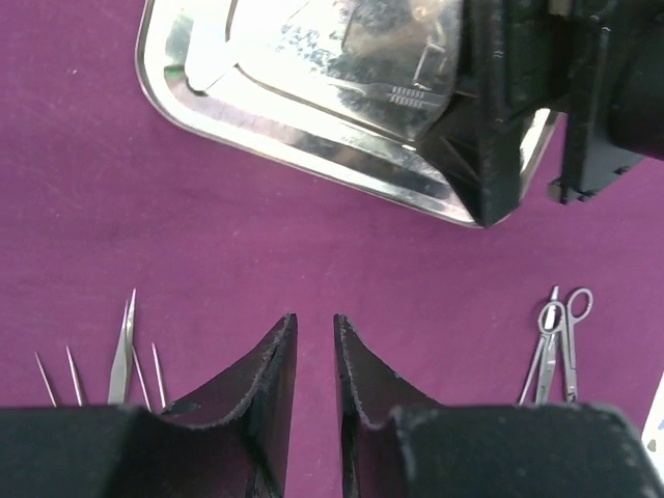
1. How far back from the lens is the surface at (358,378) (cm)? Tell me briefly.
Around 8.8 cm.
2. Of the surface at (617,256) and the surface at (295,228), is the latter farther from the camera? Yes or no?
No.
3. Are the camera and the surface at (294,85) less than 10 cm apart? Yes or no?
No.
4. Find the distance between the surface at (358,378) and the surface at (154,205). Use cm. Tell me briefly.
~19.1 cm
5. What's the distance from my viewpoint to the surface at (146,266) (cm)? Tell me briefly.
Somewhere near 24.3 cm.
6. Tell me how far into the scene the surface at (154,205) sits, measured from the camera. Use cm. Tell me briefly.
Maybe 23.4 cm.
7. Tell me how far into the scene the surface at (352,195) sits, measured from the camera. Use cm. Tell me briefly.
Roughly 25.7 cm.
